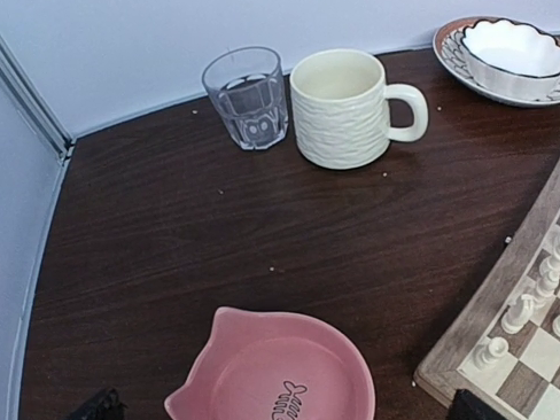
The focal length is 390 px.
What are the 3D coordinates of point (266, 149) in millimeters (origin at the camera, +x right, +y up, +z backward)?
(-15, 67, -425)

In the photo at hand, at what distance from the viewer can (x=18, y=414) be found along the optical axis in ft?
0.935

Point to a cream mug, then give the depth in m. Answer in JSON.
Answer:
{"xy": [341, 108], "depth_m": 0.325}

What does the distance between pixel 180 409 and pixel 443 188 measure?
0.963 feet

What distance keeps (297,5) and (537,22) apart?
0.396m

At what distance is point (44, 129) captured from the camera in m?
0.520

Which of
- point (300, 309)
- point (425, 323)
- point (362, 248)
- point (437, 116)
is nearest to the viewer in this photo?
point (425, 323)

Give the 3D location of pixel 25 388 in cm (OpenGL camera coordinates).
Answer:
(-25.5, -17.7, -30.1)

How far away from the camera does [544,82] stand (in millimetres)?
341

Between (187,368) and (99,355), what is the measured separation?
94 millimetres

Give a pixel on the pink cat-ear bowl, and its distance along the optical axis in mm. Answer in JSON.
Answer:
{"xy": [249, 372], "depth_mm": 272}

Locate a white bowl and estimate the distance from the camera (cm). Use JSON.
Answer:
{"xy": [511, 51], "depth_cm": 42.1}

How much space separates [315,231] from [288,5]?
0.307 metres

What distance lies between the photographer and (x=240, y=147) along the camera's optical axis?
43.6 cm

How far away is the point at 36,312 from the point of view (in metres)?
0.355

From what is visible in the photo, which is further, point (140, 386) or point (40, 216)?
point (40, 216)

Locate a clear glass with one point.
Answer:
(246, 96)

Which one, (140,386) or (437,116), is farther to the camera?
(437,116)

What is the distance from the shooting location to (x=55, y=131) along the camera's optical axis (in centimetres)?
54.0

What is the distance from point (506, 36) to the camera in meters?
0.418

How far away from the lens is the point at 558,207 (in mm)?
278
